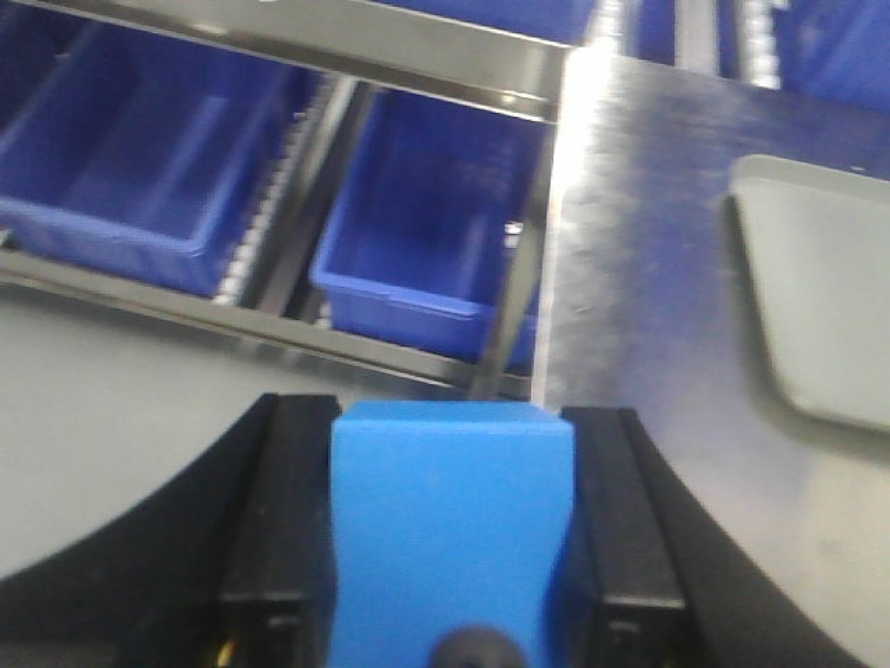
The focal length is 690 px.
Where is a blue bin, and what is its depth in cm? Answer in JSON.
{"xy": [409, 265], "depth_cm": 108.0}
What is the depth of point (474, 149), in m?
1.137
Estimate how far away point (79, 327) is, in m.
1.233
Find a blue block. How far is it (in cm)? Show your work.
Position in the image: (452, 494)
Edges: (334, 534), (564, 537)
Size in pixels = √((564 - 334)² + (537 - 534)²) = 230 px
True size ≈ 3.1 cm
Depth = focal length × true size / size in pixels = 690 × 3.1 / 230 = 9.3 cm
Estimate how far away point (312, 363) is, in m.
1.199
